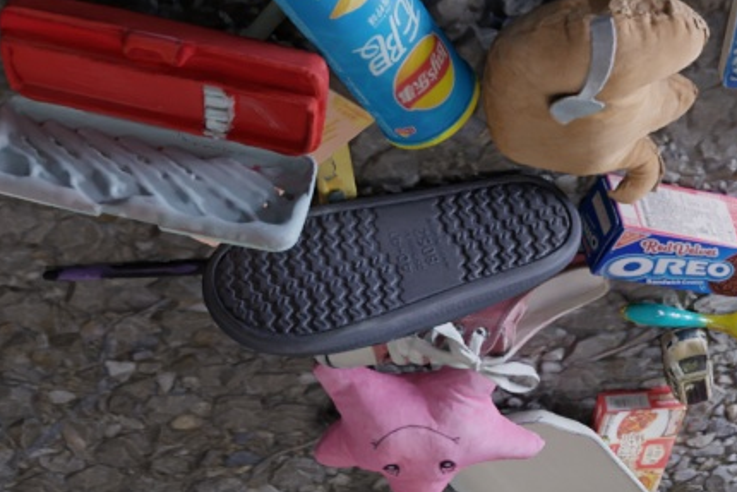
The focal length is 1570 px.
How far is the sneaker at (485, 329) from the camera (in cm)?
118.5
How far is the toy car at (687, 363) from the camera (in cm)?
132.1
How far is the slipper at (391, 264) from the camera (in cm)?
110.6
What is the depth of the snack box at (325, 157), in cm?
102.5
